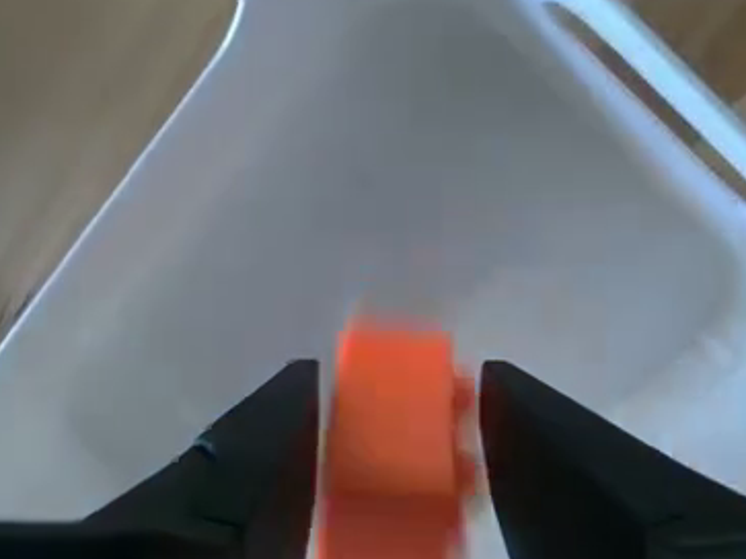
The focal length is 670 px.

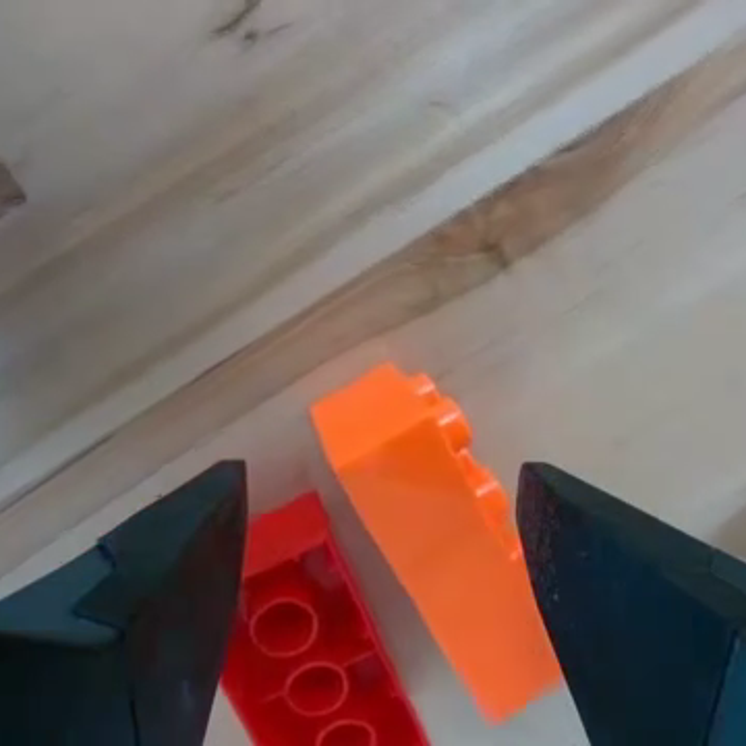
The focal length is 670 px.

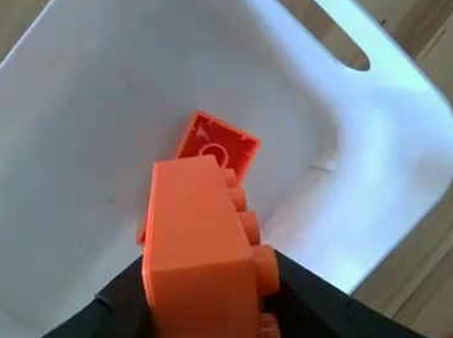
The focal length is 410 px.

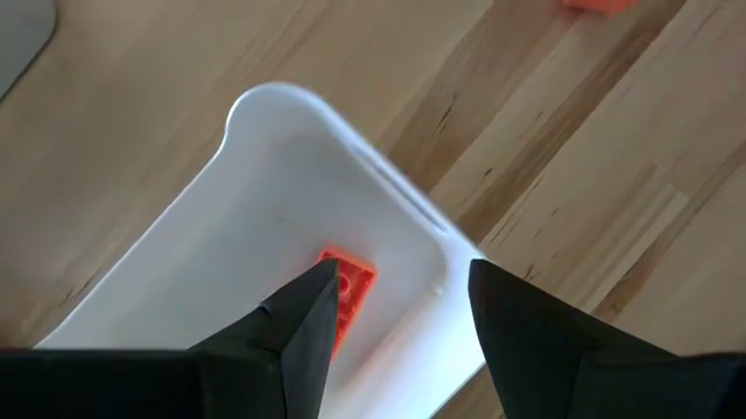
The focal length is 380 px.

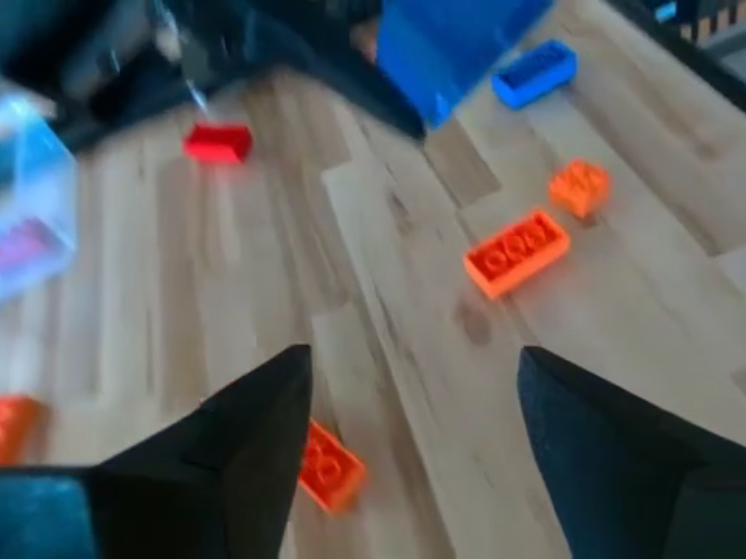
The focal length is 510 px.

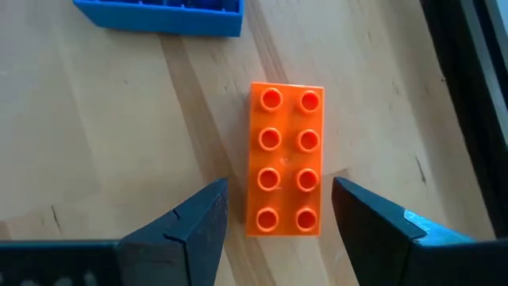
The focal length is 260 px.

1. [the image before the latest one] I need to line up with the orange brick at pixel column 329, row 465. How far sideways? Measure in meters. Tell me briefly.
0.040 m to the left or so.
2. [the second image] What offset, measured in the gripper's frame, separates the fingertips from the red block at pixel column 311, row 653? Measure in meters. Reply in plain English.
Should be 0.014 m to the left, 0.040 m down and 0.008 m forward.
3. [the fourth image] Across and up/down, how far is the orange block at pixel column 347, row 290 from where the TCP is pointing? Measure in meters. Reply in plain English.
0.026 m to the left and 0.055 m down in the gripper's own frame.
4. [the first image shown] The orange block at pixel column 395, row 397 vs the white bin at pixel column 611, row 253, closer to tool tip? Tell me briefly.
I'd say the orange block.
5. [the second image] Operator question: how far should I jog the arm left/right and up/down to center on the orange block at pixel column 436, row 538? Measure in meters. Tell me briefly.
Just 0.008 m to the right and 0.011 m down.
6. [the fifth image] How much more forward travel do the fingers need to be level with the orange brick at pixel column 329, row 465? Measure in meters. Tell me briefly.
0.147 m along the approach axis.
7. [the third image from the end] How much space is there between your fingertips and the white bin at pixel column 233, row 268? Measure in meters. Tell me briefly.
approx 0.143 m
